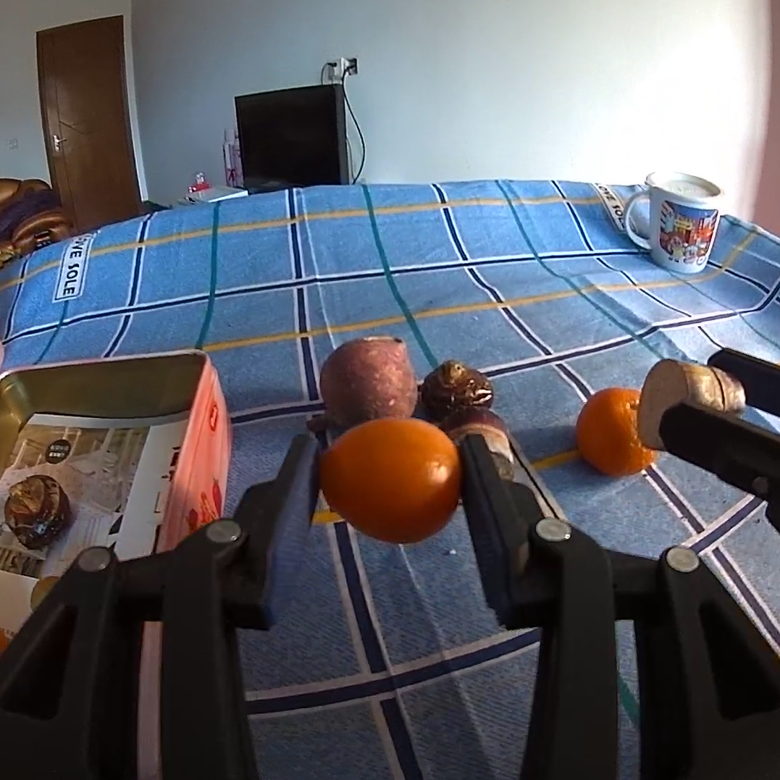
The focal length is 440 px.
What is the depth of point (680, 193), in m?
0.379
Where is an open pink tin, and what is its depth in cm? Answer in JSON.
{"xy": [195, 448], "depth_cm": 16.2}
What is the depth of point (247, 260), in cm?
38.6
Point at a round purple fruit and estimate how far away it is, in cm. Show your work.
Pixel: (368, 379)
Edges: (319, 389), (413, 372)
Apparent size = √((413 - 319)² + (389 - 372)²) = 96 px
True size ≈ 4.6 cm
Distance = focal length × true size / apparent size = 440 × 4.6 / 96 = 21.1 cm
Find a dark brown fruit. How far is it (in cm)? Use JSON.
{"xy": [37, 510], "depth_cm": 14.3}
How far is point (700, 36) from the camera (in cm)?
71.6
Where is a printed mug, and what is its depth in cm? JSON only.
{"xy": [684, 231], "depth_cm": 38.9}
